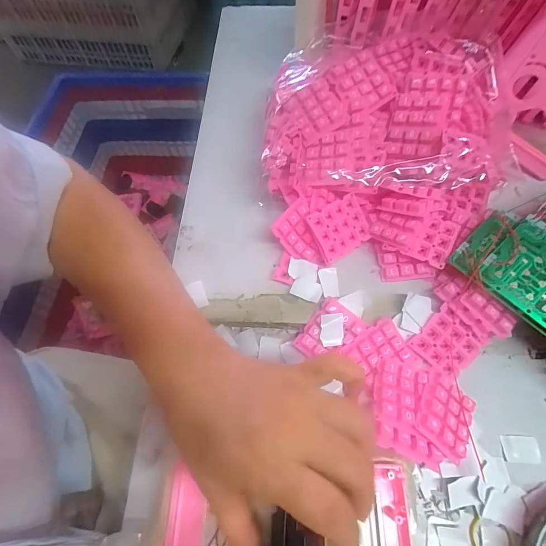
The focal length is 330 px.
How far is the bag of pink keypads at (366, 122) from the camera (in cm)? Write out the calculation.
Opposite edges: (267, 112), (493, 112)
Physical span ≈ 24.0 cm
Span in pixels = 493 − 267 = 226 px
Depth = focal length × physical span / span in pixels = 330 × 24.0 / 226 = 35.0 cm
